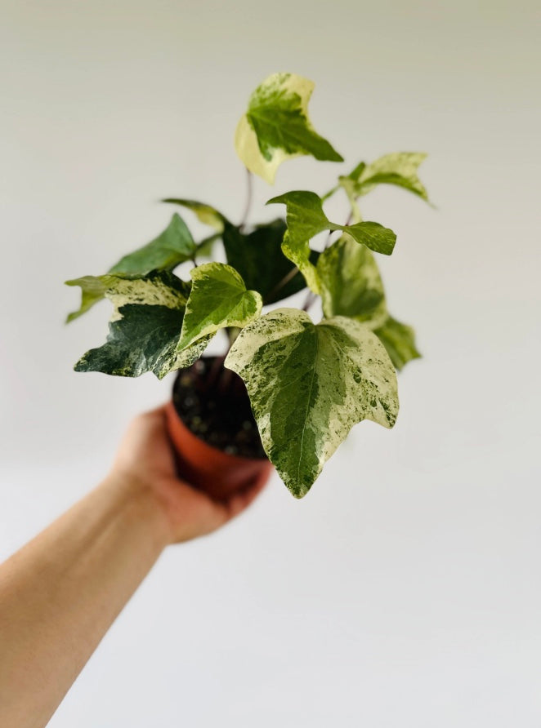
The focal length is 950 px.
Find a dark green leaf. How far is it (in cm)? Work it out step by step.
Position in the image: (142, 328)
Opposite edges: (118, 374), (172, 274)
Size in pixels = √((172 − 118)² + (374 − 274)²) = 114 px
Actual size ≈ 5.7 cm
Depth = focal length × actual size ÷ size in pixels = 950 × 5.7 ÷ 114 = 47.5 cm
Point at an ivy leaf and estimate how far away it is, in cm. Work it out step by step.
Position in the image: (311, 387)
Opposite edges: (306, 313), (308, 490)
Size in pixels = √((308 − 306)² + (490 − 313)²) = 177 px
Actual size ≈ 8.4 cm
Depth = focal length × actual size ÷ size in pixels = 950 × 8.4 ÷ 177 = 45.1 cm
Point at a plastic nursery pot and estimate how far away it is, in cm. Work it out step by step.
Position in the image: (202, 452)
Opposite edges: (192, 367), (226, 496)
Size in pixels = √((226 − 192)² + (496 − 367)²) = 133 px
Actual size ≈ 9.4 cm
Depth = focal length × actual size ÷ size in pixels = 950 × 9.4 ÷ 133 = 67.1 cm
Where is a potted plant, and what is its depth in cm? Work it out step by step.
Position in the image: (240, 299)
Opposite edges: (214, 494), (312, 86)
Size in pixels = √((312 − 214)² + (494 − 86)²) = 420 px
Actual size ≈ 21.6 cm
Depth = focal length × actual size ÷ size in pixels = 950 × 21.6 ÷ 420 = 48.9 cm
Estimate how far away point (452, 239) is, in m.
0.779
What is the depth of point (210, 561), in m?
0.773
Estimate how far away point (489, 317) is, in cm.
79.4
